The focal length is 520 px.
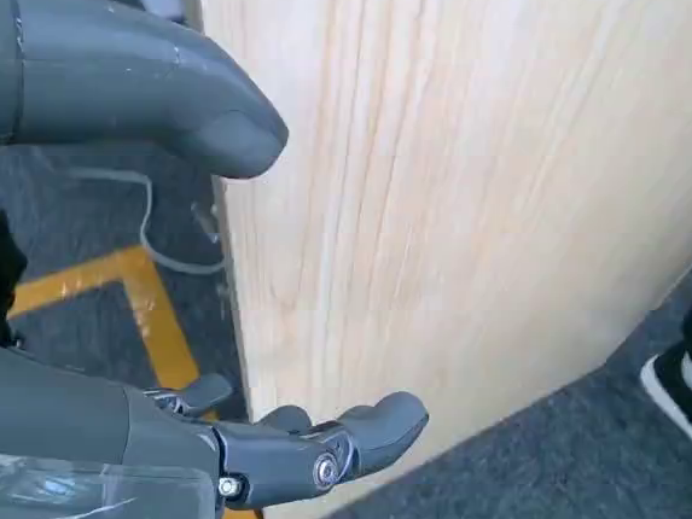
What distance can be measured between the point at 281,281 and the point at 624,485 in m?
0.726

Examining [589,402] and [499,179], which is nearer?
[499,179]

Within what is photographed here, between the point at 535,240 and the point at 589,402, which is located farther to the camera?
the point at 589,402

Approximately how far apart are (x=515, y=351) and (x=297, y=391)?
0.968ft

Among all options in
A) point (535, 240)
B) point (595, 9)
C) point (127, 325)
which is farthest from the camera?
point (127, 325)

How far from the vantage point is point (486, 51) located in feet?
0.741

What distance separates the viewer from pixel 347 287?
309 millimetres

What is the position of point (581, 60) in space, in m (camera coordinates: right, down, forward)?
(0.111, -0.095, 0.265)

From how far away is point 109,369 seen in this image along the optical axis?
714 mm

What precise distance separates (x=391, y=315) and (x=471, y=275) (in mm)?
67

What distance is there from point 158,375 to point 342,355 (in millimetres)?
457

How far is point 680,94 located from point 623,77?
7.3 centimetres

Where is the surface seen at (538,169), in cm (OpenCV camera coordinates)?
(11.1, -5.2, 32.2)

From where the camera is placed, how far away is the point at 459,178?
28.7 cm

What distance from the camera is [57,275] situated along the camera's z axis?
0.782m

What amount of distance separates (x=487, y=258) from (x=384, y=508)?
43.6 centimetres

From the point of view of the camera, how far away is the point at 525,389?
0.735 m

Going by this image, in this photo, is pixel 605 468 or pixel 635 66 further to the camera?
pixel 605 468

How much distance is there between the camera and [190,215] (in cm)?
91.6

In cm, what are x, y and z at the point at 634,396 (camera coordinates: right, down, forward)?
(45.4, 21.9, 87.4)

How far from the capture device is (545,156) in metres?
0.315

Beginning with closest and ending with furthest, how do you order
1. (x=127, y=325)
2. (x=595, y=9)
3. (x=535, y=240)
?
(x=595, y=9) → (x=535, y=240) → (x=127, y=325)

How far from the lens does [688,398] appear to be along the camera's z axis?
803mm
